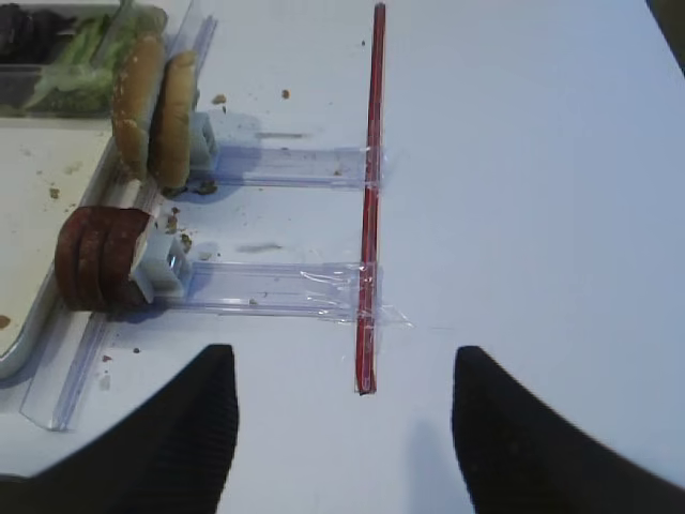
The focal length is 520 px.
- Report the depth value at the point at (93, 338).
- 0.322 m
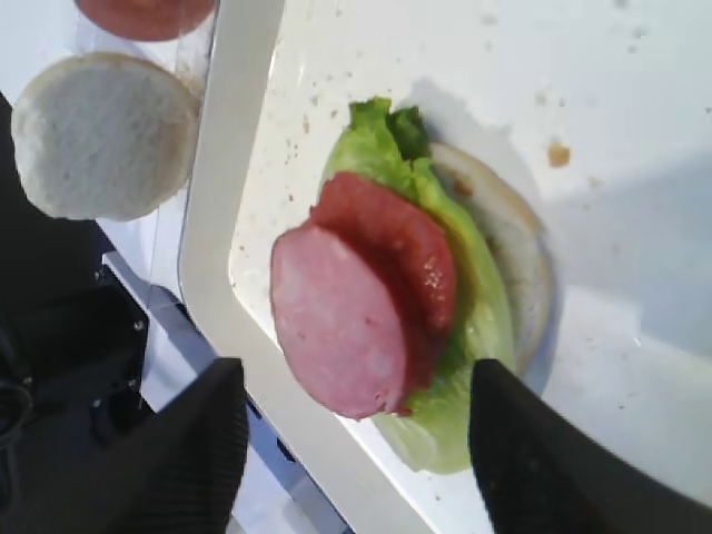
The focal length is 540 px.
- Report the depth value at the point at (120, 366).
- 0.467 m
